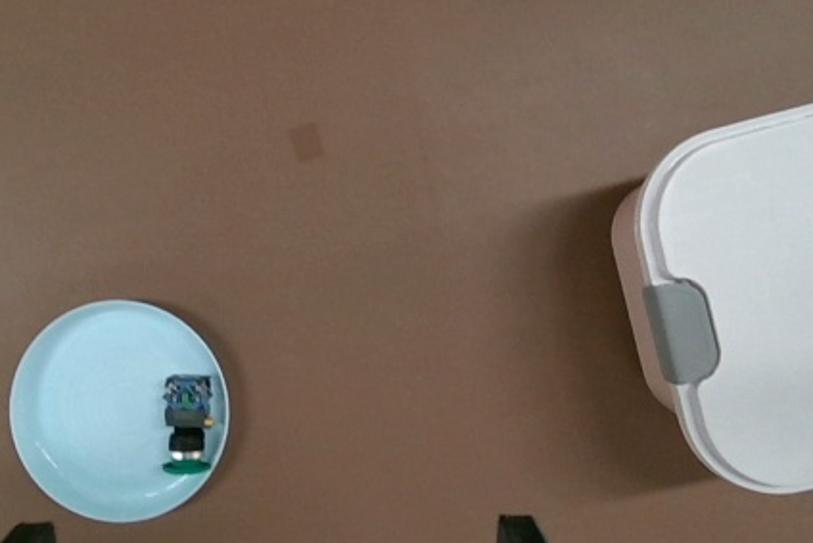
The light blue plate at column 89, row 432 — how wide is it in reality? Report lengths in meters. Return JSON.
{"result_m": 0.184}
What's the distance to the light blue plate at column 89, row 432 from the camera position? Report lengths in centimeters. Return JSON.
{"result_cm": 63.6}
